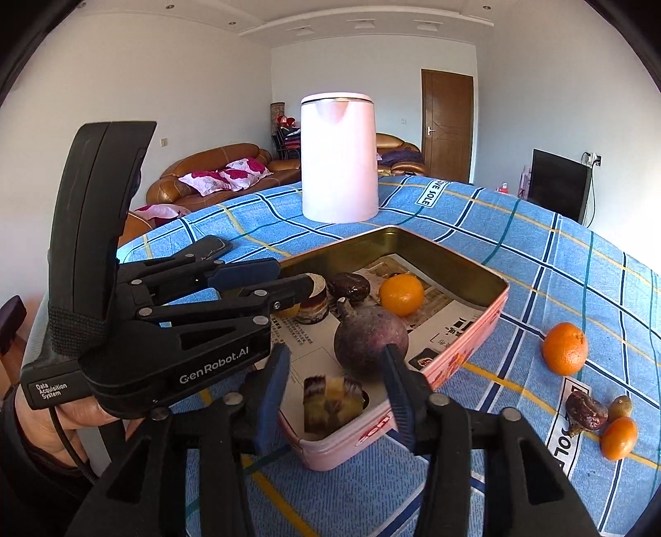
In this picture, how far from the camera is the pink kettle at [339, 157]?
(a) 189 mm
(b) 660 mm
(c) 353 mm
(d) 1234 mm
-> (c)
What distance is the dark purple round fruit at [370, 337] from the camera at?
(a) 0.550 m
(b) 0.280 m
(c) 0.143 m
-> (c)
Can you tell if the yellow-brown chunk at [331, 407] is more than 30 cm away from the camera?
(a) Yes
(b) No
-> (b)
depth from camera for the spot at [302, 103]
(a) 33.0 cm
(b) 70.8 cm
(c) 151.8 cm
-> (a)
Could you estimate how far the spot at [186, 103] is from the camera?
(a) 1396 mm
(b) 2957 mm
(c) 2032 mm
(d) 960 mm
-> (c)
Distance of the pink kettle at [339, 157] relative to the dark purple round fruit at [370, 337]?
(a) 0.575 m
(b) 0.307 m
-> (b)
